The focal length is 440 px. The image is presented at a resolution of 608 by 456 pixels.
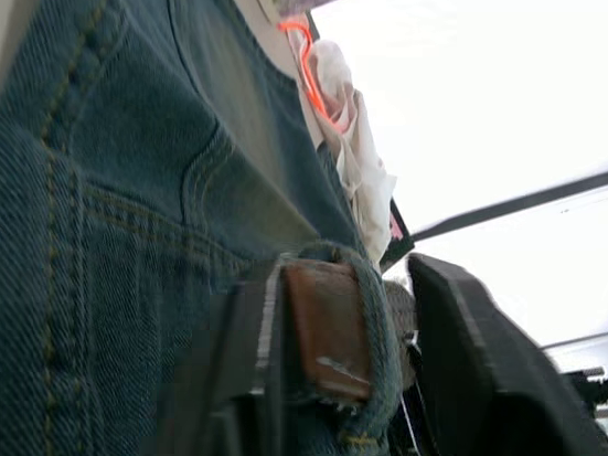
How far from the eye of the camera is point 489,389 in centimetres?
5.9

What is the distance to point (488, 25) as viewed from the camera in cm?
87.8

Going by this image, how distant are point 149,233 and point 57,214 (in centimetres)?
3.1

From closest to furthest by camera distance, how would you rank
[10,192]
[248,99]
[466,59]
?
[10,192] → [248,99] → [466,59]

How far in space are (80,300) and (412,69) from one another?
37.00 inches

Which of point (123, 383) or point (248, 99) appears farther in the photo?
point (248, 99)

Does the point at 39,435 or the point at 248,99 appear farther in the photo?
the point at 248,99

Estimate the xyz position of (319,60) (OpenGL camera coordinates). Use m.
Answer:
(0.020, 0.219, -0.573)

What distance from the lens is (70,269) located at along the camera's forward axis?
0.091 metres

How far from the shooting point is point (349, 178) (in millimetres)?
590

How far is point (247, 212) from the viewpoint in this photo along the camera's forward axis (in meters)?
0.200

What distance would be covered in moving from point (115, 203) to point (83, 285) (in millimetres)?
26

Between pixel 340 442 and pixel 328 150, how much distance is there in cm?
39.9

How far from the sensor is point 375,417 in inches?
3.22

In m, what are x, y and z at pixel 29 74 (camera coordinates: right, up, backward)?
(-0.062, 0.035, -0.099)

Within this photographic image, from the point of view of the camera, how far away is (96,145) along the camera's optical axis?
0.113m

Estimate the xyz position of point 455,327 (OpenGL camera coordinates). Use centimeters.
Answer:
(2.5, -1.6, -7.1)

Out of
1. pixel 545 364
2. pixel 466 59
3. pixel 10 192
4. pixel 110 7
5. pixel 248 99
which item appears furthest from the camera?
pixel 466 59

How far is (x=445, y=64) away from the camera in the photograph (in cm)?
92.9

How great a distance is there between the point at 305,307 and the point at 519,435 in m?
0.044

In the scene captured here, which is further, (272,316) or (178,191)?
(178,191)

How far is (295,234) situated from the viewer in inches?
10.14

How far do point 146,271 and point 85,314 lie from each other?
2.5cm
